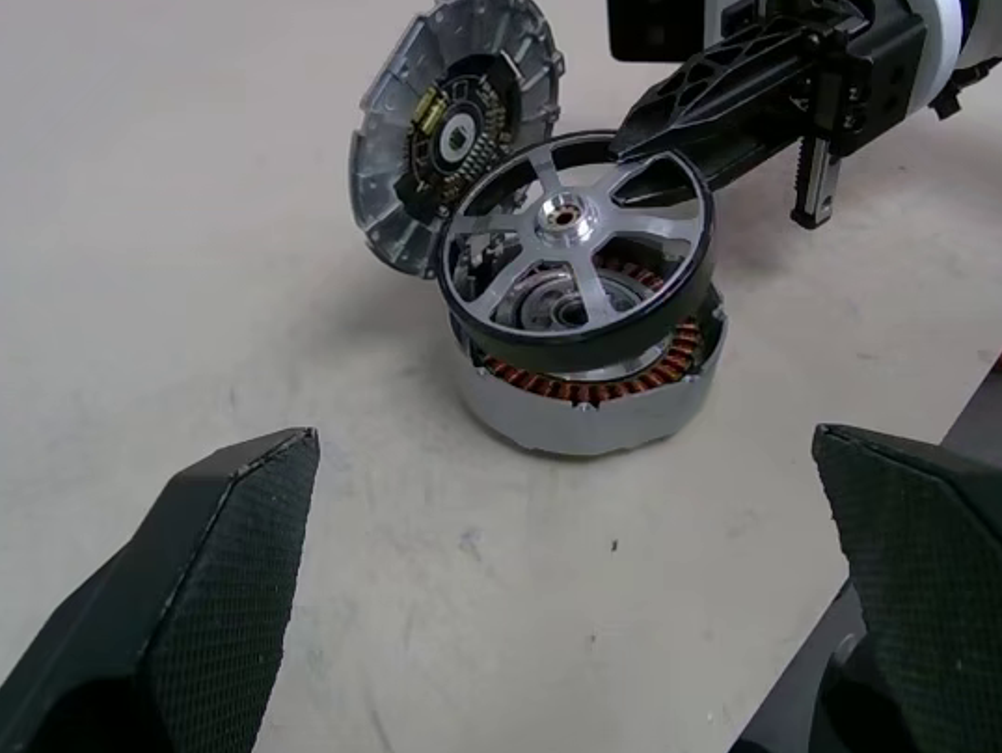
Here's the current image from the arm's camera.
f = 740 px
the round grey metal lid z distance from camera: 20.9 cm
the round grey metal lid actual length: 8.0 cm
